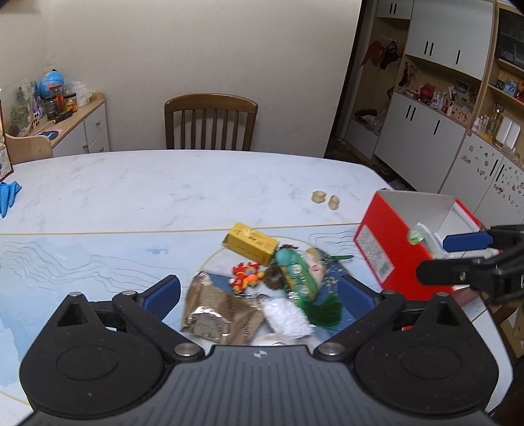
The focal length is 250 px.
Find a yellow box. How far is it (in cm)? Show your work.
Pixel: (244, 240)
Edges: (244, 255), (256, 230)
Size in the image = sqrt((256 - 244)**2 + (255 - 230)**2) = 28 px
True size ~ 4.1 cm
Depth = focal length * true size / size in the image = 250 * 4.1 / 28 = 36.6 cm
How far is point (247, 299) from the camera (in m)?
0.295
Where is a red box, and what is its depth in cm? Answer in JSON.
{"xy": [393, 216], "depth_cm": 32.8}
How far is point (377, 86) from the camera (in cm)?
257.0
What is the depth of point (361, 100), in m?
2.756
